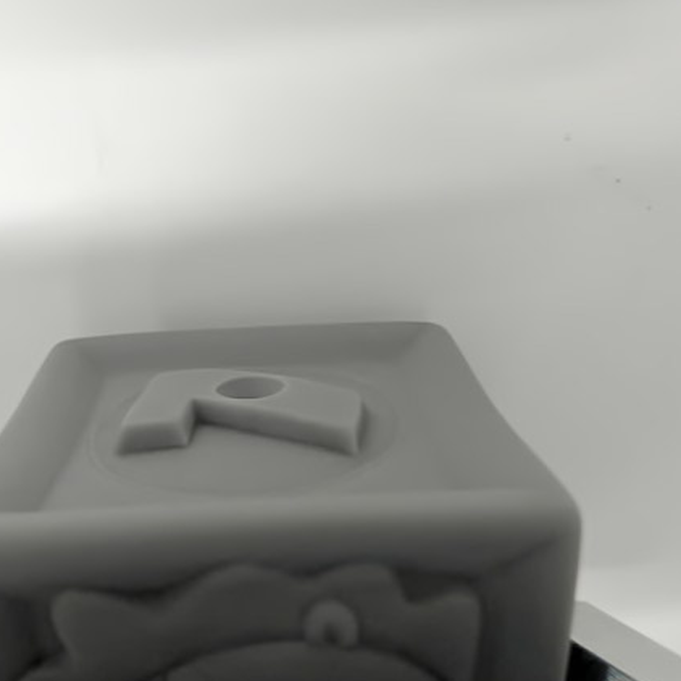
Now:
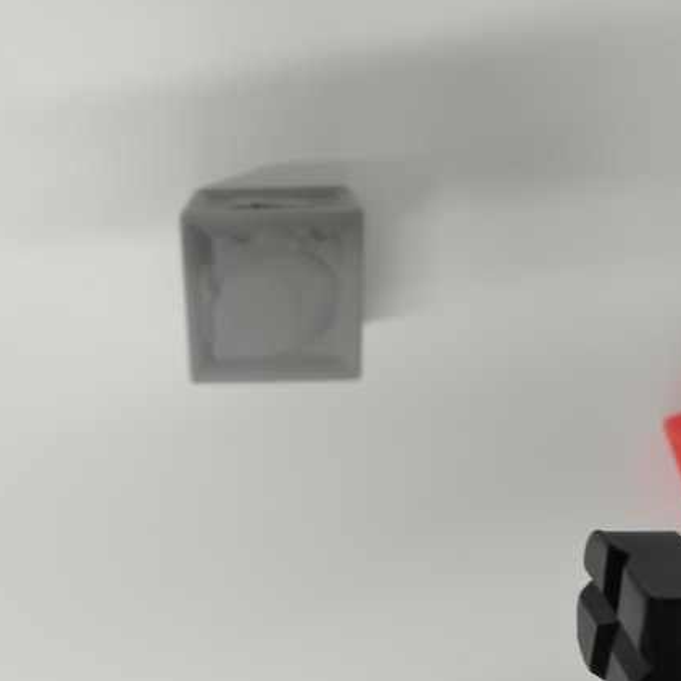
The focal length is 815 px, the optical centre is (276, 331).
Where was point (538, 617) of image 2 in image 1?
out of view
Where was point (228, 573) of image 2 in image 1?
out of view
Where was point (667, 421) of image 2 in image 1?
out of view
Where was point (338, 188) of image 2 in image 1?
[415, 311]
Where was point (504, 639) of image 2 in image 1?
out of view
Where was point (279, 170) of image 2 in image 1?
[276, 271]
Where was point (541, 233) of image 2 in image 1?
out of view
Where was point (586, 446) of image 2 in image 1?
out of view
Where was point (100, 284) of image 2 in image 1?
out of view
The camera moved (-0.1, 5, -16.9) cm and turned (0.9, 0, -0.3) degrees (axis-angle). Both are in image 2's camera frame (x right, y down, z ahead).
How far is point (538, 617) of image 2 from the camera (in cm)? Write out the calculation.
In image 1: out of view, so can't triangulate
Depth ~ 34.2 cm
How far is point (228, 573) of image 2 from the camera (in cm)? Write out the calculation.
In image 1: out of view, so can't triangulate
Depth ~ 33.7 cm
